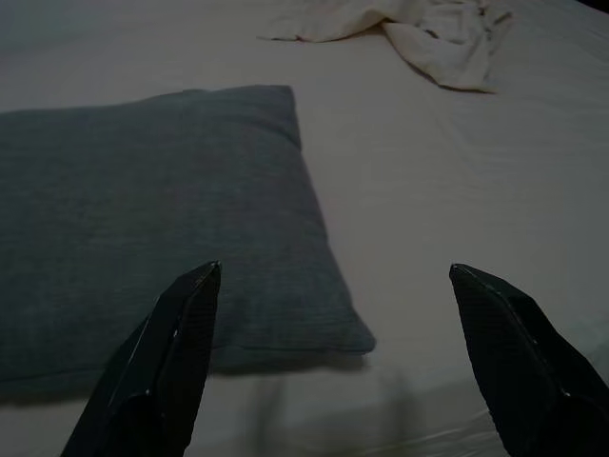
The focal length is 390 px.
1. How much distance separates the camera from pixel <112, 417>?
2.4 inches.
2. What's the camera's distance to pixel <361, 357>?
10.4 inches.
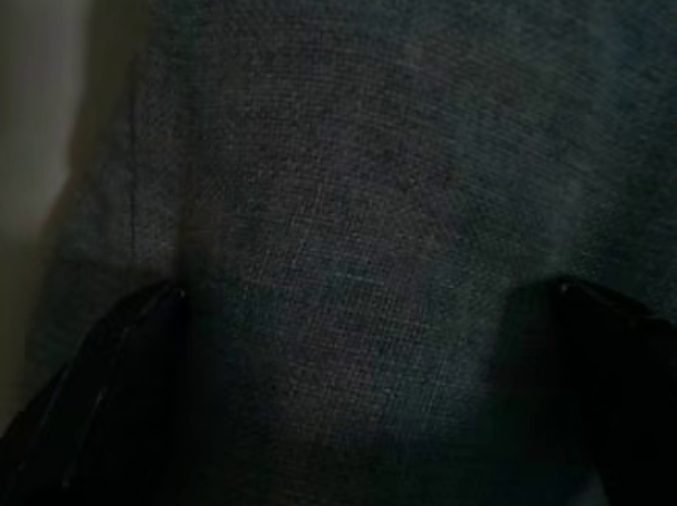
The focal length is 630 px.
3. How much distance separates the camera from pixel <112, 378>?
3.0 inches.
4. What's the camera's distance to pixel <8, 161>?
4.2 inches.
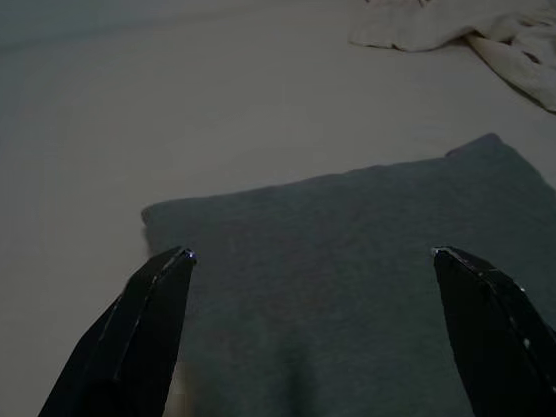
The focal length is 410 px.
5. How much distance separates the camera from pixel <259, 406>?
8.7 inches.
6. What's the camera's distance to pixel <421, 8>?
32.2 inches.
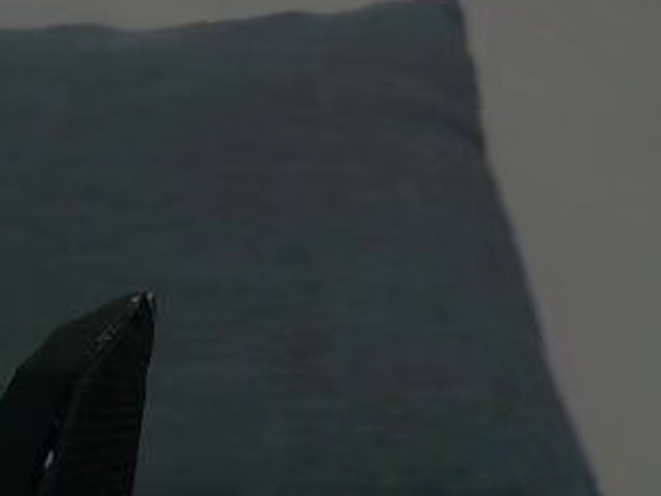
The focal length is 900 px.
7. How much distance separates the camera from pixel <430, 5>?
17.2 inches.
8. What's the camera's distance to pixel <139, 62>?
14.0 inches.
